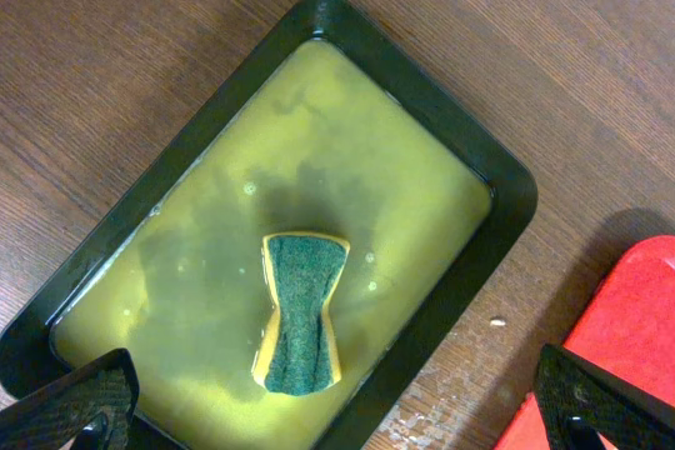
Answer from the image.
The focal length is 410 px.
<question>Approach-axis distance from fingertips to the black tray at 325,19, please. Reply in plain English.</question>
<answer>Looking down the gripper's axis, the fingertips are behind the black tray at 325,19 by 21.3 centimetres.</answer>
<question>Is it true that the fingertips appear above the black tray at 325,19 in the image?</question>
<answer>No.</answer>
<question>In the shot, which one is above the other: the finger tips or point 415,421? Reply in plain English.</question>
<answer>In the shot, the finger tips are above point 415,421.</answer>
